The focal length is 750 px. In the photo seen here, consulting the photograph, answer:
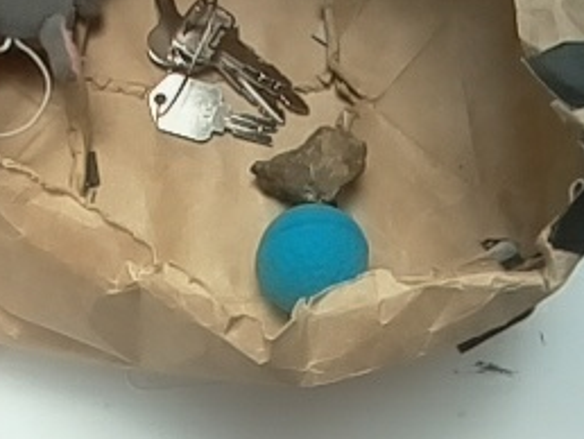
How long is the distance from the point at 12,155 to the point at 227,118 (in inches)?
3.45

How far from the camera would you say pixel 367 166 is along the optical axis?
31.9 cm

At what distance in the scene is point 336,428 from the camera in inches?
11.39

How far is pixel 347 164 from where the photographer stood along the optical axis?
0.302 metres

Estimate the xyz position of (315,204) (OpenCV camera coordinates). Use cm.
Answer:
(0.9, -0.5, 28.7)

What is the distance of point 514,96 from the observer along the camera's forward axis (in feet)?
1.057

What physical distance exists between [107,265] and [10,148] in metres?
0.135

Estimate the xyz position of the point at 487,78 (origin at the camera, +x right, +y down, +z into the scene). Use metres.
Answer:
(0.076, -0.055, 0.330)

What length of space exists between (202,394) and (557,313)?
144 millimetres

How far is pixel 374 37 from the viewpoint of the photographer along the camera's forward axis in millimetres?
333

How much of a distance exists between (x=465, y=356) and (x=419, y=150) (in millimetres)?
84

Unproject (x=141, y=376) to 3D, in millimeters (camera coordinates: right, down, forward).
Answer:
(-55, 58, 278)

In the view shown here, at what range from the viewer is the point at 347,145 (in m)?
0.303

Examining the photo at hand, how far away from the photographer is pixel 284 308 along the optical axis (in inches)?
11.29

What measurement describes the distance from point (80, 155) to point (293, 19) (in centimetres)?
10.5

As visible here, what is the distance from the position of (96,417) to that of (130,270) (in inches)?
4.55

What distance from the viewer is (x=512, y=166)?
0.318m

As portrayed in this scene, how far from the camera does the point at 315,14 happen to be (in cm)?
33.3
